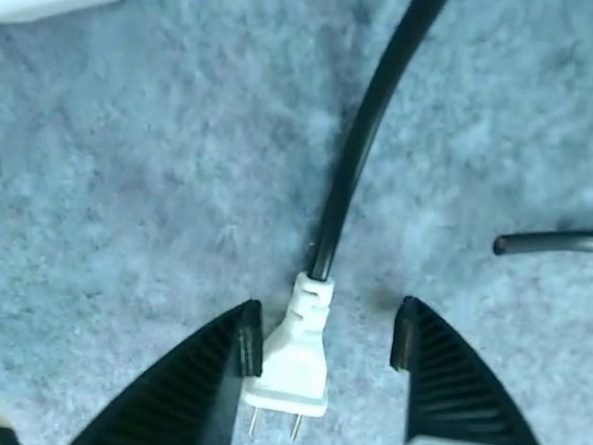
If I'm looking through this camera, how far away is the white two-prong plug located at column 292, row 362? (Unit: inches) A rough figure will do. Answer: 5 inches
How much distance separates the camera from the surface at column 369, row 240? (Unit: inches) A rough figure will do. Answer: 5 inches
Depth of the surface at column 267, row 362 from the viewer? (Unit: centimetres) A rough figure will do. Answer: 13 centimetres
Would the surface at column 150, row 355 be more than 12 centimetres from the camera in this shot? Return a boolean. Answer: True
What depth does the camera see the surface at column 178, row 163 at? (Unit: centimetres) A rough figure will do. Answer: 12 centimetres
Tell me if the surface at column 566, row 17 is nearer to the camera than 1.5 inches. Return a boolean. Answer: False
